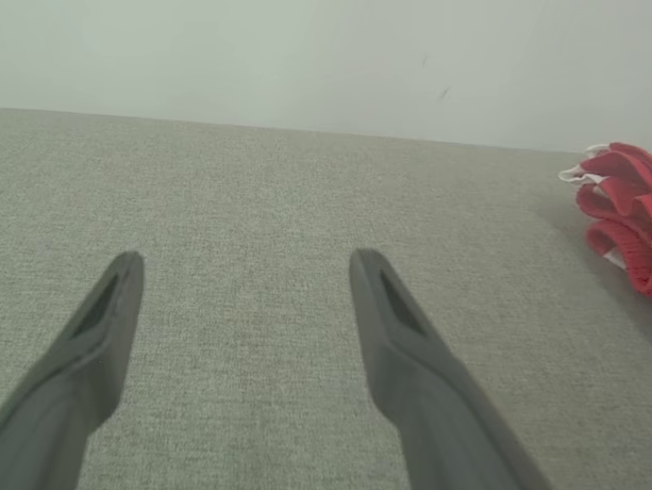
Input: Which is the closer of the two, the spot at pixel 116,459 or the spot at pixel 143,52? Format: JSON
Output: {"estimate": "spot at pixel 116,459"}
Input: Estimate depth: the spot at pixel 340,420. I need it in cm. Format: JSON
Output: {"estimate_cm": 20.0}
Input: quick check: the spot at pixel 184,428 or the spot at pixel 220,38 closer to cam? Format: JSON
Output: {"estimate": "spot at pixel 184,428"}
